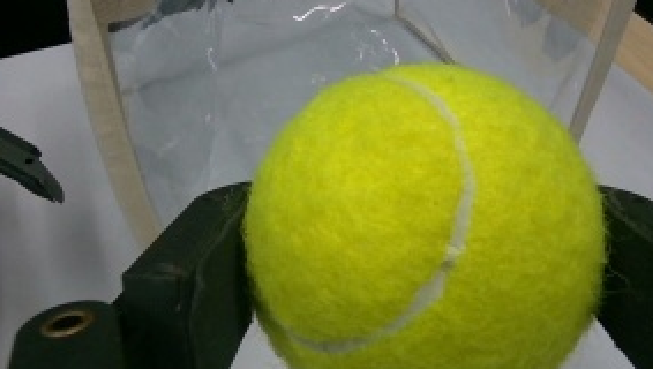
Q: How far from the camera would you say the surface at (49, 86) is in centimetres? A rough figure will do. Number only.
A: 39
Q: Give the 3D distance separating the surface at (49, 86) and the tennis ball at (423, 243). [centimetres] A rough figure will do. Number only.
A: 39
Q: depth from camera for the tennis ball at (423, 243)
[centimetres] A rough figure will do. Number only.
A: 6
